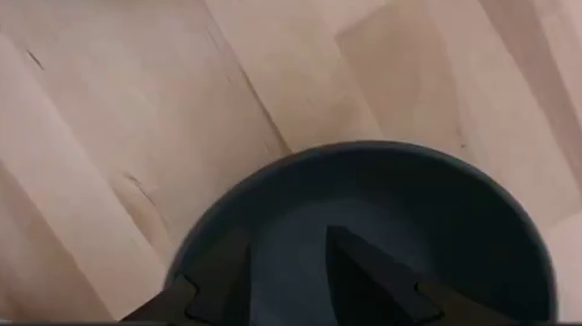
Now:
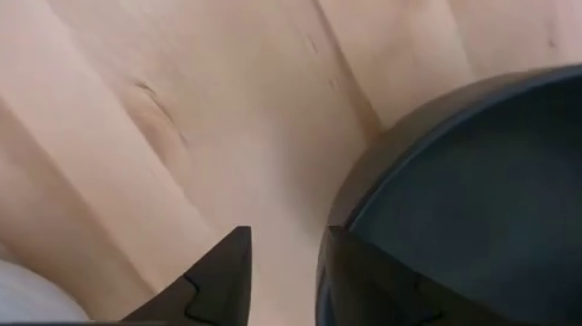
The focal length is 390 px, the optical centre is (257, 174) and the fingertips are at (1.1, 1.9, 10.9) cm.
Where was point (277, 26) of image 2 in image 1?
[238, 134]
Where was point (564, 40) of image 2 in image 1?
[470, 143]
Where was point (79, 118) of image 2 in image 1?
[80, 203]
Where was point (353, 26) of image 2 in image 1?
[297, 132]
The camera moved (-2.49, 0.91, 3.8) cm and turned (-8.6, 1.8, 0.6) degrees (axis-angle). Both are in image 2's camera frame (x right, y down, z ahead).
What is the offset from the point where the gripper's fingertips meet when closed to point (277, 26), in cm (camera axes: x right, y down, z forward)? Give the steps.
Match in image 1: (238, 134)
Lens distortion: small
Without the rotation = (238, 134) rotated by (8.6, -1.8, -0.6) degrees = (224, 74)
Parallax in x = 224 − 277 = -53 px
Pixels from centre = 224 − 257 = -33 px
Depth = (focal length × move right − pixels from centre × move ahead) ÷ parallax = (390 × (-2.49) − (-33) × 3.8) ÷ (-53) = (-971.1 − (-125.4)) ÷ (-53) = -845.7 ÷ (-53) = 16.0 cm
Right of the camera = (x − centre x) × depth ÷ focal length = (277 − 257) × 16.0 ÷ 390 = 0.8 cm
Down from the camera = (y − centre y) × depth ÷ focal length = (26 − 174) × 16.0 ÷ 390 = -6.1 cm
Offset = (right, down, depth) − fingertips = (0.8, -6.1, 16.0) − (1.1, 1.9, 10.9) = (-0.3, -8.0, 5.1) cm
Between the fingers? no
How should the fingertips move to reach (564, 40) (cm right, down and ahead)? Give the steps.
Match in image 1: (470, 143)
Lens distortion: small
Without the rotation = (470, 143) rotated by (8.6, -1.8, -0.6) degrees = (459, 82)
Parallax in x = 459 − 564 = -105 px
Pixels from centre = 459 − 257 = 202 px
Depth = (focal length × move right − pixels from centre × move ahead) ÷ parallax = (390 × (-2.49) − 202 × 3.8) ÷ (-105) = (-971.1 − 767.6) ÷ (-105) = -1738.7 ÷ (-105) = 16.6 cm
Right of the camera ≈ 13.3 cm
Down from the camera ≈ -5.8 cm
Offset = (right, down, depth) − fingertips = (13.3, -5.8, 16.6) − (1.1, 1.9, 10.9) = (12.2, -7.7, 5.7) cm
Between the fingers? no
